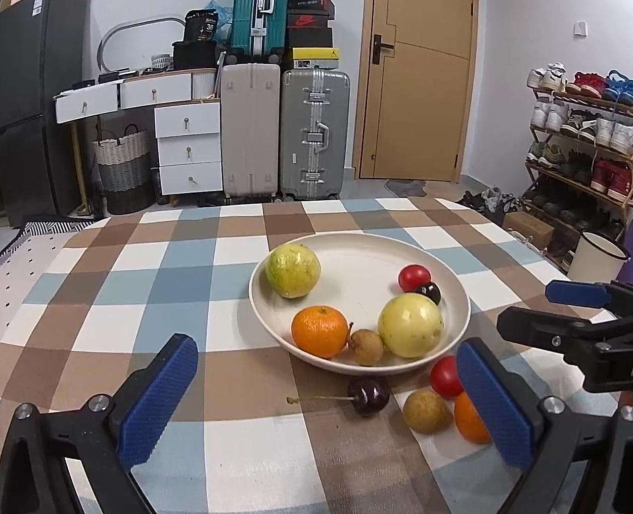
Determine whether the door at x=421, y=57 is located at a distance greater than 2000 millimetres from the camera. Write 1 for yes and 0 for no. 1
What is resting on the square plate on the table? The plate is round, not square; it holds fruit.
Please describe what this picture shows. Black gripper jaws with blue pads extend over a table with a checked cloth, where assorted fruit lies on and beside a pale plate, with suitcases, white drawers, a door and a shoe rack in the background.
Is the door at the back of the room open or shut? It is shut.
